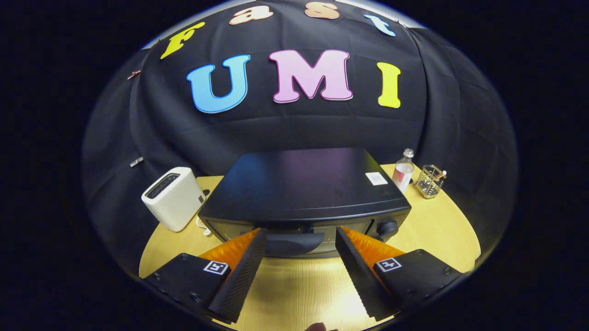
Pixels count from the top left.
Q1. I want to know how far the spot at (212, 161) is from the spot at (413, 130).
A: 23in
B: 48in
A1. B

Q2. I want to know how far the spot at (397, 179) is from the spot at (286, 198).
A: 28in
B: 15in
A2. B

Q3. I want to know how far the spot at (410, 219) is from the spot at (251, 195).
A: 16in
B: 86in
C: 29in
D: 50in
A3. A

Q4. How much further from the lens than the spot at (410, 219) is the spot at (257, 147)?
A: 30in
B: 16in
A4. B

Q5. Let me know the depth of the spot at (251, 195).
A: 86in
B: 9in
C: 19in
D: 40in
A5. B

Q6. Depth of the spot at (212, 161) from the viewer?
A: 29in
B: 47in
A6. A

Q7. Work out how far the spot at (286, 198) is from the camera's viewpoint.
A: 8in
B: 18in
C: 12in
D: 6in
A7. A

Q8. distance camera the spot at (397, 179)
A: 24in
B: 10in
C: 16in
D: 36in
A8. C

